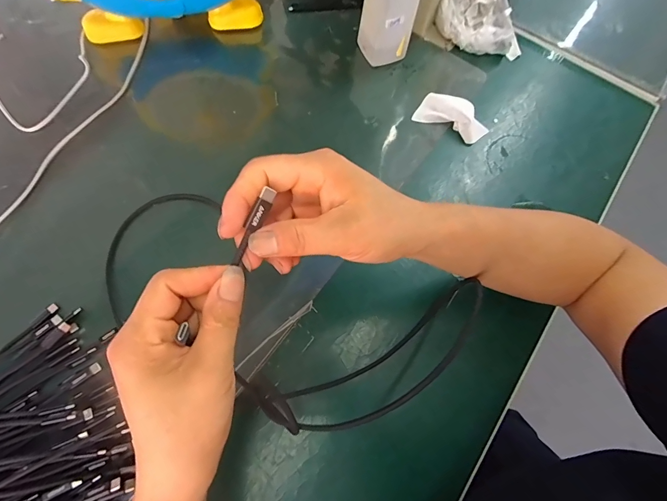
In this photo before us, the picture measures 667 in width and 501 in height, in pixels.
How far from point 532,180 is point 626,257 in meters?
0.175

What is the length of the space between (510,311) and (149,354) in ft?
1.106

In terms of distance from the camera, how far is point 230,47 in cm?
51.1

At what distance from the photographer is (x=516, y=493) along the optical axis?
1.006 feet

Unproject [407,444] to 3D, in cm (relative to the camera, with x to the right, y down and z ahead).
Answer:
(7.1, 18.6, 33.6)

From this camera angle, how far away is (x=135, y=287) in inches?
14.49

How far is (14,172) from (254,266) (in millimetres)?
373

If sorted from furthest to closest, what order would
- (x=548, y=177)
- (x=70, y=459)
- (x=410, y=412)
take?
(x=548, y=177)
(x=410, y=412)
(x=70, y=459)

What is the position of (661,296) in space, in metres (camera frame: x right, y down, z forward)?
(0.246, 0.035, 0.267)

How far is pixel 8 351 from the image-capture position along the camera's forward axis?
312 millimetres

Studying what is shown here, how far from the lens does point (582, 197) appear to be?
0.435 meters

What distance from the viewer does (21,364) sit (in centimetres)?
31.1

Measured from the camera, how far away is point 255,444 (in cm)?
31.4

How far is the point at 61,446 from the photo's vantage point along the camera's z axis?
279mm

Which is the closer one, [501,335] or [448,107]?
[501,335]

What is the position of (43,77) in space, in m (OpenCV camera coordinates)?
(-0.385, -0.228, 0.461)

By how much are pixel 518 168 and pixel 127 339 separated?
0.447 metres

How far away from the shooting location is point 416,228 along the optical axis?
0.221 metres

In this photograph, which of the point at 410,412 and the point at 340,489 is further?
the point at 410,412

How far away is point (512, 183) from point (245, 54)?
0.415 metres

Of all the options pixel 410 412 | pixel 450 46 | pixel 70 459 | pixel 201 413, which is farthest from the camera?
pixel 450 46

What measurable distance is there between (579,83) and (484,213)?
0.381 metres

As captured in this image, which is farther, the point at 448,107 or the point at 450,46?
the point at 450,46
